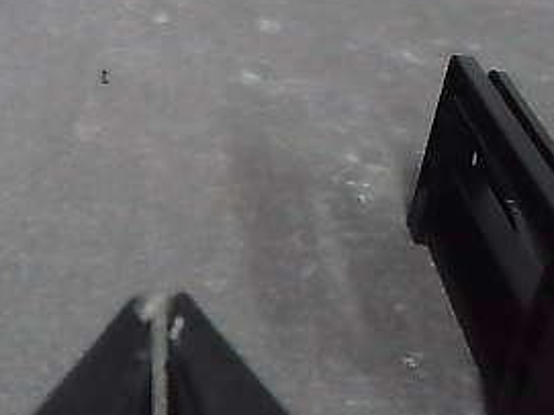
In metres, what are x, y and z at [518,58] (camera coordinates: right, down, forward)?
(0.138, -0.087, 0.553)

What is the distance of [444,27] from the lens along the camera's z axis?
0.58 m

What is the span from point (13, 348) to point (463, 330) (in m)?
0.16

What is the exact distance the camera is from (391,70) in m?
0.52

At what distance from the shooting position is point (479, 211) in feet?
1.11

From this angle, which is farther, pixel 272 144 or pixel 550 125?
pixel 550 125

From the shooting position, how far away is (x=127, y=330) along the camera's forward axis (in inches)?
4.30

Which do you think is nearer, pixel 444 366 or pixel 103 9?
pixel 444 366

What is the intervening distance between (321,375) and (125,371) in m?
0.22

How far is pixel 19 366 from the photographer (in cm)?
29.8

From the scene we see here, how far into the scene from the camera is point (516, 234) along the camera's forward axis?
314mm

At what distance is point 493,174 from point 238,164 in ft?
0.43

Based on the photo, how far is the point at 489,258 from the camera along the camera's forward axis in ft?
1.08

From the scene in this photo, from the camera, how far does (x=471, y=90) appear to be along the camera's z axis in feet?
1.10

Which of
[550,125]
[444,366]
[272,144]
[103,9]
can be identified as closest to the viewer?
[444,366]

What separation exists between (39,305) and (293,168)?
143mm

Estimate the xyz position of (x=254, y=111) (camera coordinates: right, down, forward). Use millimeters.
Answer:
(-11, -47, 459)

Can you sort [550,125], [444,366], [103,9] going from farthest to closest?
[103,9] → [550,125] → [444,366]

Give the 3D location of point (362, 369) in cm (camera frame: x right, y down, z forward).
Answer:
(2.8, 5.3, 32.3)

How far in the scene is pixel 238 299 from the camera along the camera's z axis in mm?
341

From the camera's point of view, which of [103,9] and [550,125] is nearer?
[550,125]

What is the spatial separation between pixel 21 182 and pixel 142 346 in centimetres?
28.9

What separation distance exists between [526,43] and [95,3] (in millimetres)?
260
